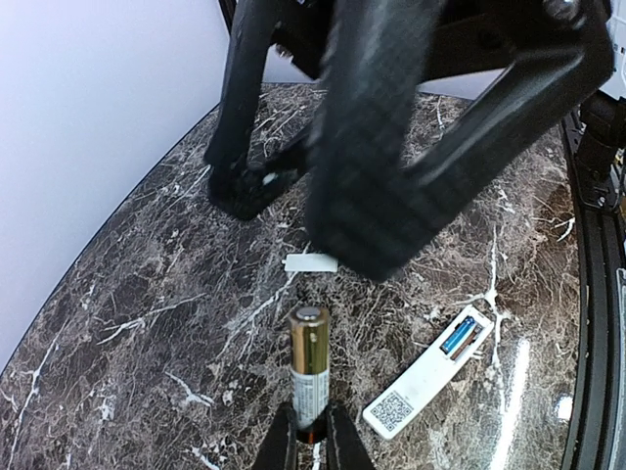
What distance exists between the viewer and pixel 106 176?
530 millimetres

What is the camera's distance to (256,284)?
0.39 meters

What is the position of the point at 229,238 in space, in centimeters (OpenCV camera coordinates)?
(-10.0, 0.3, 43.9)

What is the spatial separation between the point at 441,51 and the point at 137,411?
1.314ft

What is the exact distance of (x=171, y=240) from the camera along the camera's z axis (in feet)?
1.51

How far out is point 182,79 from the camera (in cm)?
63.0

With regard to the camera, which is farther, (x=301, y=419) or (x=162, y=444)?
(x=162, y=444)

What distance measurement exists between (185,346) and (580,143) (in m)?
0.61

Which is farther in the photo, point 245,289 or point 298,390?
point 245,289

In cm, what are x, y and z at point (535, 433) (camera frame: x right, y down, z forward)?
(21.0, 17.9, 21.8)

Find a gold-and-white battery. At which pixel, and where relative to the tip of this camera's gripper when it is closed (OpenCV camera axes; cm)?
(308, 378), offset (-0.1, -1.8, -1.1)

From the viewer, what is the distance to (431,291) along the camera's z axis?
33.6 cm

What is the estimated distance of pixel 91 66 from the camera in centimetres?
44.2

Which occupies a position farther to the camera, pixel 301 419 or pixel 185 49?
pixel 185 49

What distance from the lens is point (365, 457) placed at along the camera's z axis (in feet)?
0.20

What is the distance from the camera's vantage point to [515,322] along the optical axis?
11.43 inches

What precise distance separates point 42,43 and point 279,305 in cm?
53.5

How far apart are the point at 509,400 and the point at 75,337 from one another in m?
0.53
